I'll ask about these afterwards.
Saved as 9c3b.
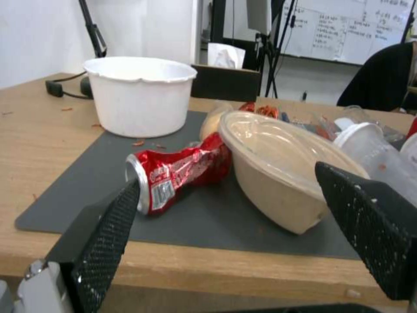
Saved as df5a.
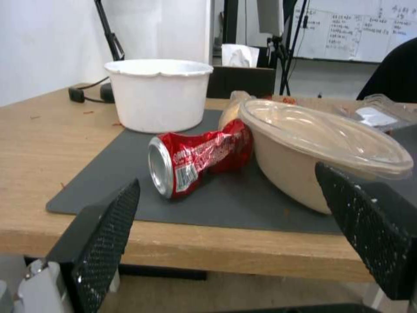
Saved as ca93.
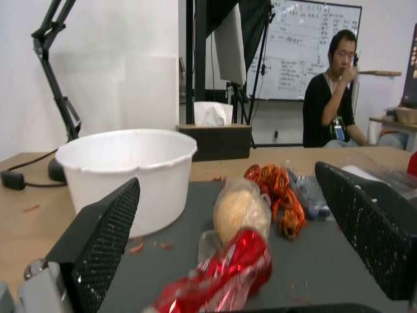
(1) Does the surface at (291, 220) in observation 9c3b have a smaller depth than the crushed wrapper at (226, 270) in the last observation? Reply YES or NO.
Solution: NO
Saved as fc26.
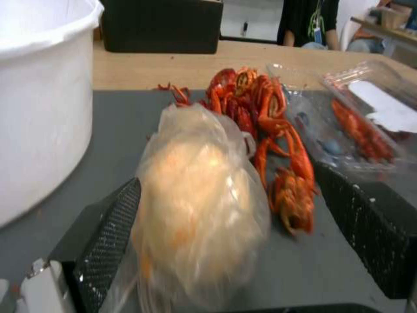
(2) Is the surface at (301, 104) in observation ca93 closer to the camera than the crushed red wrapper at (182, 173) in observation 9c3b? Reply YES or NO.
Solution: NO
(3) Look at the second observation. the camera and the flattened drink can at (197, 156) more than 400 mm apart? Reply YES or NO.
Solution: NO
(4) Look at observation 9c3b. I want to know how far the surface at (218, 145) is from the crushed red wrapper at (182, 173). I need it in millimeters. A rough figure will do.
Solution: 58
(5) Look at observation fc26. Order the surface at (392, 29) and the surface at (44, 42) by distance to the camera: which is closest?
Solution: surface at (44, 42)
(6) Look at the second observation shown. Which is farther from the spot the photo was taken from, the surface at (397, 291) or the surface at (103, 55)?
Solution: surface at (103, 55)
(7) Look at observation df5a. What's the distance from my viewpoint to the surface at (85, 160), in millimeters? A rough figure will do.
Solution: 332
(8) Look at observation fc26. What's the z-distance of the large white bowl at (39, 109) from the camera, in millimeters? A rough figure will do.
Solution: 125
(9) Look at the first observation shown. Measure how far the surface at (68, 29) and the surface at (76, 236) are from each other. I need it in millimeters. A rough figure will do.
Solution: 856
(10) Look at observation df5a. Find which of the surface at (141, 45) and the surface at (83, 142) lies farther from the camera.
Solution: surface at (141, 45)
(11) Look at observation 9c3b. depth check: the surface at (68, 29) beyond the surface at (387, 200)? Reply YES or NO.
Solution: YES
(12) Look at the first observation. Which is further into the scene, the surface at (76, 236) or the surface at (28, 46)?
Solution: surface at (28, 46)
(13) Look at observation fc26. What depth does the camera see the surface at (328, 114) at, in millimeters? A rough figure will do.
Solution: 312
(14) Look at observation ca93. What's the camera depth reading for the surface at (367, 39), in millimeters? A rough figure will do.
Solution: 2716
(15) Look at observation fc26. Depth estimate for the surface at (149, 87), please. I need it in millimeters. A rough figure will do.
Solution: 309
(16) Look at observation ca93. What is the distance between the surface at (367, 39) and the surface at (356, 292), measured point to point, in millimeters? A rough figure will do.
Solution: 3355
